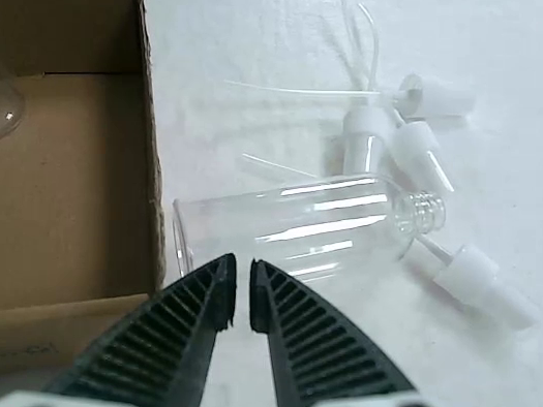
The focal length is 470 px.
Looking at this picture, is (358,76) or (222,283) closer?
(222,283)

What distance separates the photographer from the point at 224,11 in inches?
11.35

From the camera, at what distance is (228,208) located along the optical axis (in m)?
0.216

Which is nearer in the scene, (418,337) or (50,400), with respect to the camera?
(50,400)

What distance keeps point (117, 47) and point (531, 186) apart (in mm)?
227

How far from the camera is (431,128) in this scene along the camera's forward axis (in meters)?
0.265

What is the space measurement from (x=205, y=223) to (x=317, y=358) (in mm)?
125

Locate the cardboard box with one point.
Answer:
(146, 111)

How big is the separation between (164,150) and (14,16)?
0.282 ft

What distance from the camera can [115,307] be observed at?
13.1 centimetres

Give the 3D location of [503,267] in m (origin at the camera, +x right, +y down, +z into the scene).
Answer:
(0.110, 0.030, 0.225)

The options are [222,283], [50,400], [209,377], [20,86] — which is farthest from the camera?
[20,86]

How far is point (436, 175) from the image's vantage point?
23.4 centimetres

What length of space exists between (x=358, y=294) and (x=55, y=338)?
12.2cm

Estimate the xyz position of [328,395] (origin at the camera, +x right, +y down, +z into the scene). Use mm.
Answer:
(10, 34, 83)

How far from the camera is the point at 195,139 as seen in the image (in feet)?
0.766

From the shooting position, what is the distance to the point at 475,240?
23.1cm

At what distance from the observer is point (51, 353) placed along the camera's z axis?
0.154 meters
